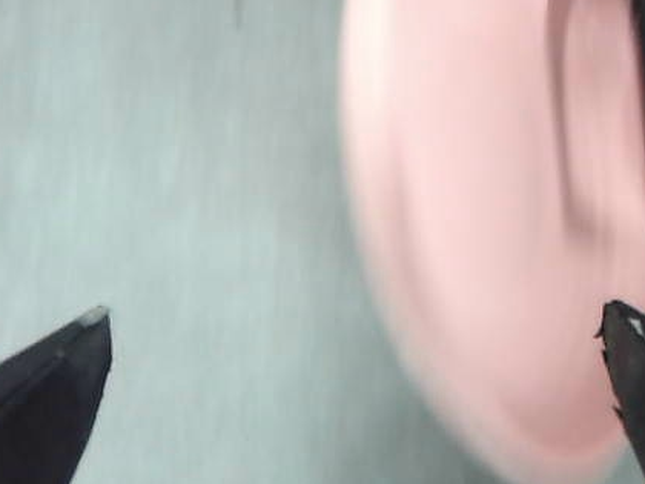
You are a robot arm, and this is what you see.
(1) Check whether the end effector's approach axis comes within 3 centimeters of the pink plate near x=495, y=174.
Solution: No.
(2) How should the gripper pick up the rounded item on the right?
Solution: Close the fingers gently on its rim and lift it slowly so that it stays level.
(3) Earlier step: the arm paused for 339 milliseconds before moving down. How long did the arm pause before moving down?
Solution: 339 milliseconds
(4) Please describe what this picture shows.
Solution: A blurry close-up shows part of a smooth pink rounded object, possibly a plate, on a pale grey-green surface, with two dark gripper tips at the lower edges.
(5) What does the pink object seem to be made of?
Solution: It looks like smooth plastic or glazed ceramic, though the blur makes it hard to be sure.
